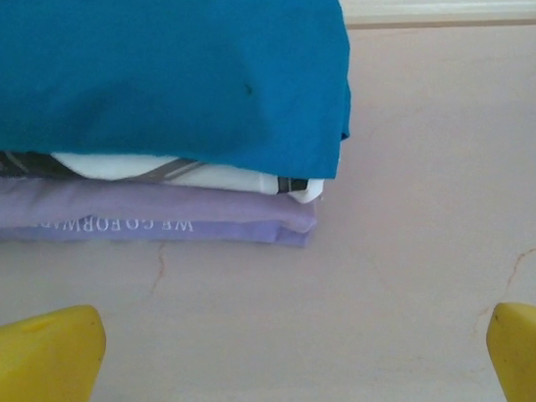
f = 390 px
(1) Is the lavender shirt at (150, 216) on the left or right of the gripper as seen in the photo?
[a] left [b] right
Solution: a
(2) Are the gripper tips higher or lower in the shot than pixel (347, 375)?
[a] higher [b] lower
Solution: a
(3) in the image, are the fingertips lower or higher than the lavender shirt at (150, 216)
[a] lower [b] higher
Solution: a
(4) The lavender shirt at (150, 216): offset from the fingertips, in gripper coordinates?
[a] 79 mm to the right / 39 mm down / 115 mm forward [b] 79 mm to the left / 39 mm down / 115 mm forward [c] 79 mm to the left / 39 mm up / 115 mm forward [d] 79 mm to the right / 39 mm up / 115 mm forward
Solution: b
